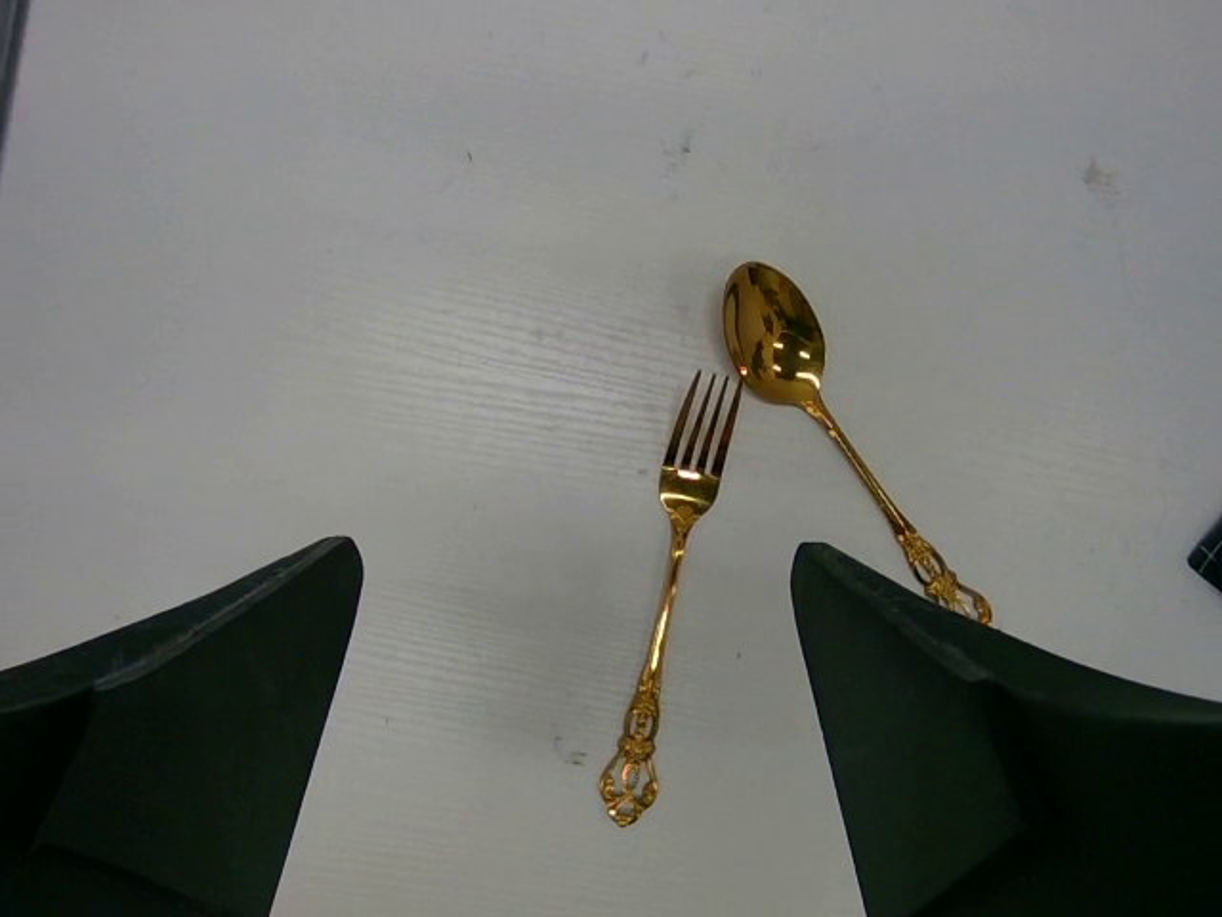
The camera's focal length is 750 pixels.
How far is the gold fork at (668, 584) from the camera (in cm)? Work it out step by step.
True size ≈ 20.3 cm
Opposite edges: (619, 824), (712, 377)
Size in pixels = √((712 - 619)² + (824 - 377)²) = 457 px
Distance = focal length × true size / size in pixels = 750 × 20.3 / 457 = 33.3 cm
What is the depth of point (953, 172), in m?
0.34
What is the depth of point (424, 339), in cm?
32.6
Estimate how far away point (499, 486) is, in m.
0.33
